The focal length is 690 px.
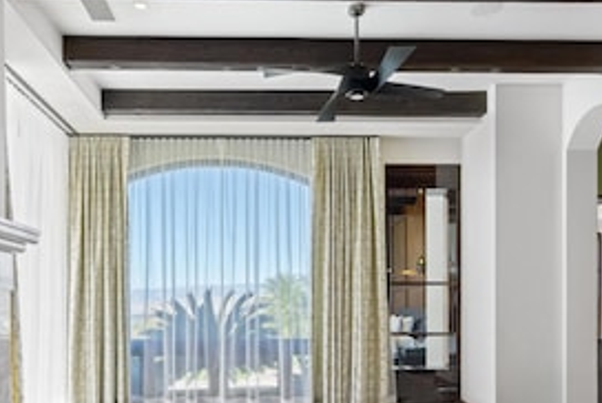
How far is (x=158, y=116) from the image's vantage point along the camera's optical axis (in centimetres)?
621

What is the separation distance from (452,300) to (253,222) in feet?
7.09

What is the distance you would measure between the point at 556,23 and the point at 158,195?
3916 mm

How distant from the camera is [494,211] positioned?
5924 millimetres

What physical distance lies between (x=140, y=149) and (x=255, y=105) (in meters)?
1.49

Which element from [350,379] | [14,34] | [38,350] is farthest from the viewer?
[350,379]

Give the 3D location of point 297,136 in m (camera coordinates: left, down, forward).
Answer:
(0.04, -0.61, 7.08)

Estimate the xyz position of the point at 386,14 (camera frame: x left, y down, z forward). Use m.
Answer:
(-0.52, -1.13, 4.58)

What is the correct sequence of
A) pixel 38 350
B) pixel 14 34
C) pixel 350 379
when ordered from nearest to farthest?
pixel 14 34, pixel 38 350, pixel 350 379

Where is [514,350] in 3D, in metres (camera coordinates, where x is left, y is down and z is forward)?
(-1.78, 1.26, 5.73)

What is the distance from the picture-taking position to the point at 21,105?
560 cm

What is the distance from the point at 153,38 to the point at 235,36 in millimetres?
555

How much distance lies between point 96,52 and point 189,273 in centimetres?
264

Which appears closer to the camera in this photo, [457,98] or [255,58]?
[255,58]

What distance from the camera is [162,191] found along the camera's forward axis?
22.8ft

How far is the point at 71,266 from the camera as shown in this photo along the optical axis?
21.7 feet

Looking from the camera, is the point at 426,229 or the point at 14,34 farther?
the point at 426,229

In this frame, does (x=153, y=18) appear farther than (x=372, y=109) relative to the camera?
No

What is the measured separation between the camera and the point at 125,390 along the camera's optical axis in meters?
6.52

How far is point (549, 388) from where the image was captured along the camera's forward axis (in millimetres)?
5720

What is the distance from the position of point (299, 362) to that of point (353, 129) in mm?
2343

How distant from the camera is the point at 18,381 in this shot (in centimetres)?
467

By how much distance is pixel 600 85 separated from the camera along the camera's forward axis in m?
5.31
